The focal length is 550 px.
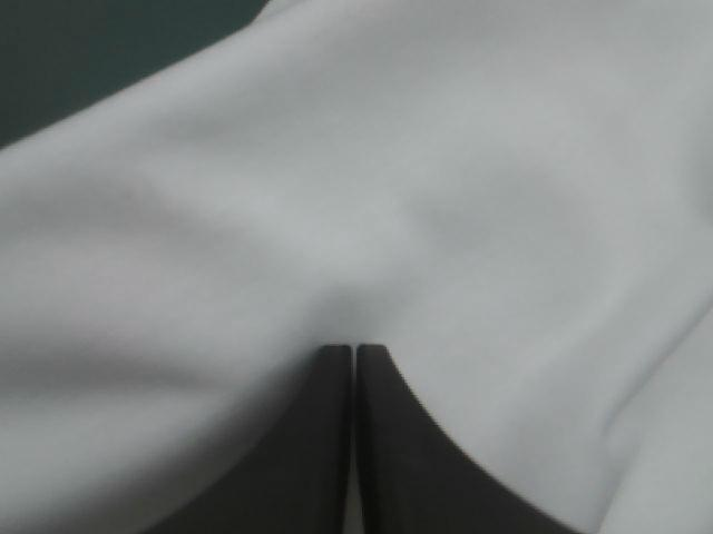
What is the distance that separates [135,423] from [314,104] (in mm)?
77

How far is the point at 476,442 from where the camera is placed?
133mm

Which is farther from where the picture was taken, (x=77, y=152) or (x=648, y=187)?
(x=648, y=187)

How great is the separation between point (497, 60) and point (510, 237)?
4.7cm

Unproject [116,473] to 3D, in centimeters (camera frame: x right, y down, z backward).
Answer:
(-4.4, 4.4, -10.5)

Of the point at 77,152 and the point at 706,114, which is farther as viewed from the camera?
the point at 706,114

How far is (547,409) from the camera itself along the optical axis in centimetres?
13.9

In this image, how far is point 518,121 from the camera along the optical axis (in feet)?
0.480

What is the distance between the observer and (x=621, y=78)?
0.156 meters

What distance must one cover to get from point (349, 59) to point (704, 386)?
0.435ft

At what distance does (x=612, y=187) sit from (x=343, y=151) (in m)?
0.077

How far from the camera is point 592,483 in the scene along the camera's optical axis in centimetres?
14.2

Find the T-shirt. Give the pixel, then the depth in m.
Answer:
(446,200), 0.136 m

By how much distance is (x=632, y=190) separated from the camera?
154 mm

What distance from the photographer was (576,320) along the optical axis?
0.145 m

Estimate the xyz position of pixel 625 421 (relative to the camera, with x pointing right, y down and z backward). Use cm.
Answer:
(7.4, 4.9, -15.0)

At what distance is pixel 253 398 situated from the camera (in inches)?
4.49
